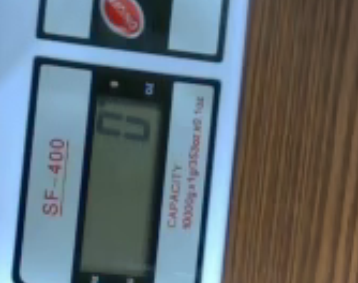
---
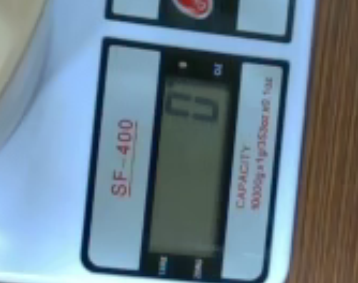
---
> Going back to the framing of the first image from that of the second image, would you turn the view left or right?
right
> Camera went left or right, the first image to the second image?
left
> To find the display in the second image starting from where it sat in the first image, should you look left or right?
right
